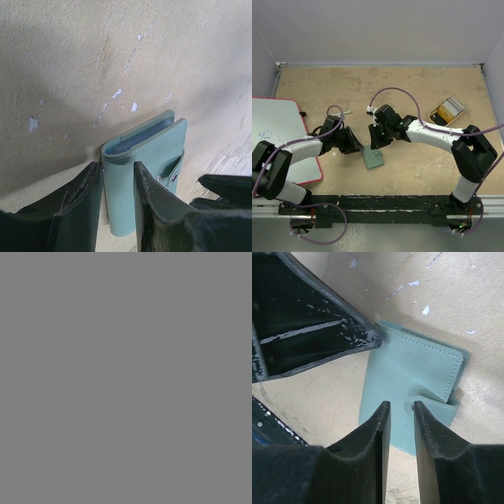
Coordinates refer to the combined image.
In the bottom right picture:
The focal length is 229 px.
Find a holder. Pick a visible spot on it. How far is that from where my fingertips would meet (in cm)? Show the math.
Where the fingertips would meet: pixel (401, 405), depth ≈ 15.0 cm
Holder: pixel (408, 367), depth ≈ 18.1 cm
Forward = object depth - fingertip depth = 18.1 - 15.0 = 3.1 cm
Right of the fingertips ≈ 0.5 cm
Down from the fingertips ≈ -2.6 cm
Total distance = √(forward² + right² + down²) = √(3.1² + 0.5² + (-2.6)²) = 4.1 cm
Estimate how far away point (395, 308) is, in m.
0.183
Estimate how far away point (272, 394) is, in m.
0.288
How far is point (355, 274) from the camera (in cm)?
18.5
